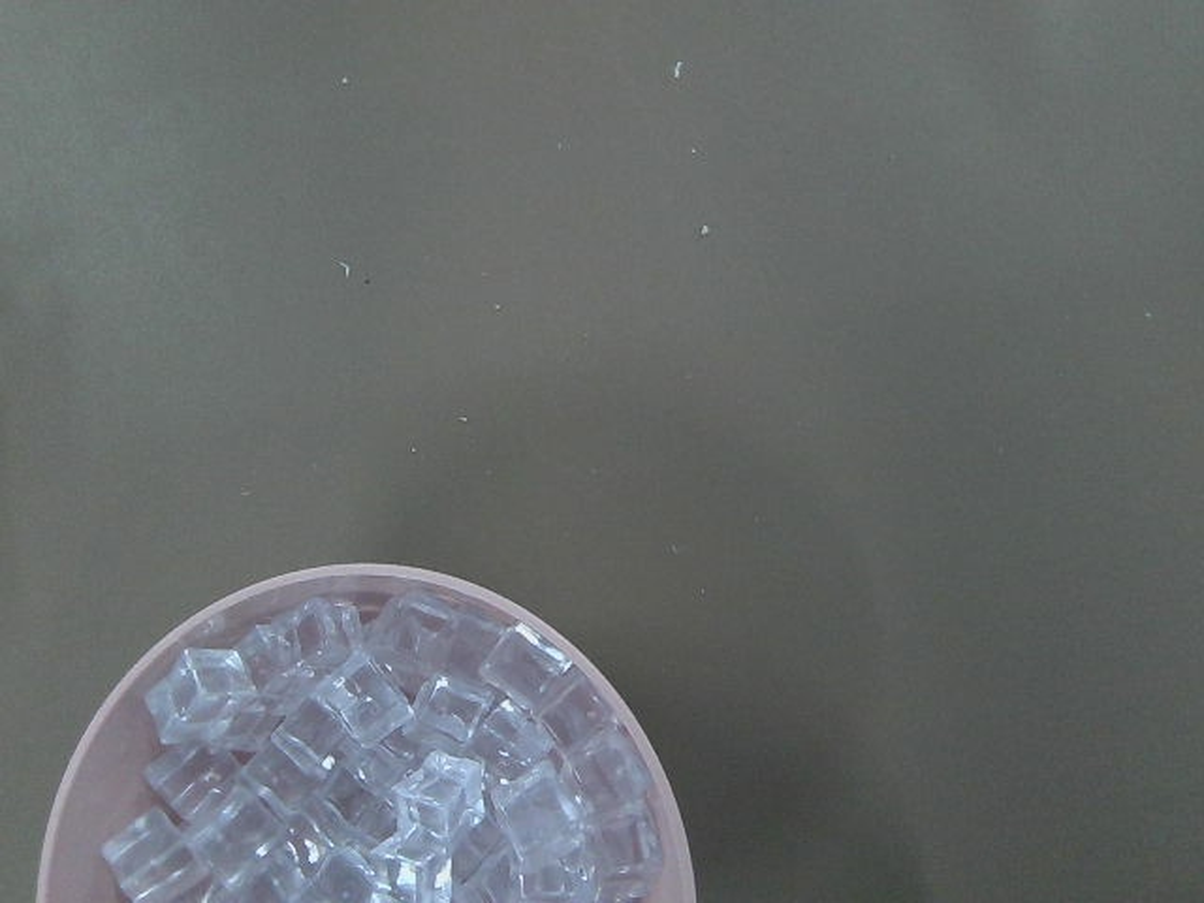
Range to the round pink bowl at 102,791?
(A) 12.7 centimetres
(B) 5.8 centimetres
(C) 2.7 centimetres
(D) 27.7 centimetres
(D) 27.7 centimetres
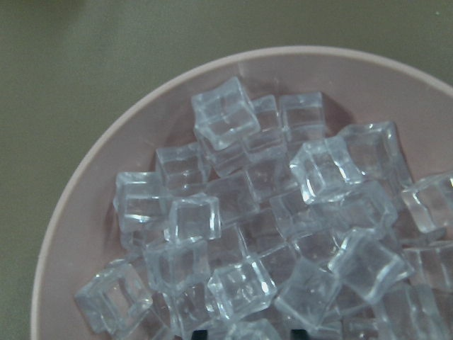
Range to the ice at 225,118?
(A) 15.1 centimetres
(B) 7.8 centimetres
(A) 15.1 centimetres
